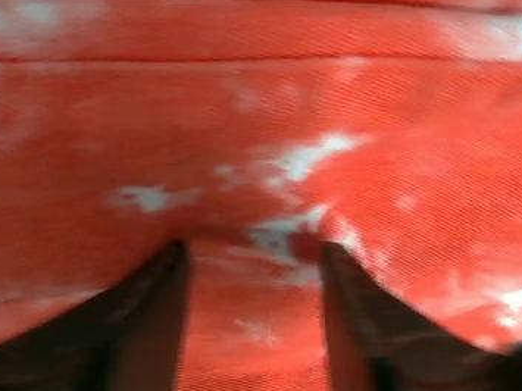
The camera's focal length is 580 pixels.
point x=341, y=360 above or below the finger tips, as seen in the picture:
below
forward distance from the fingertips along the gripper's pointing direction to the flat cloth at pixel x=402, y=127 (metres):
0.009
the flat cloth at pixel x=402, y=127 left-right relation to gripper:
right
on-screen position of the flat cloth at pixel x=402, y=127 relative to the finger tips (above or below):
above
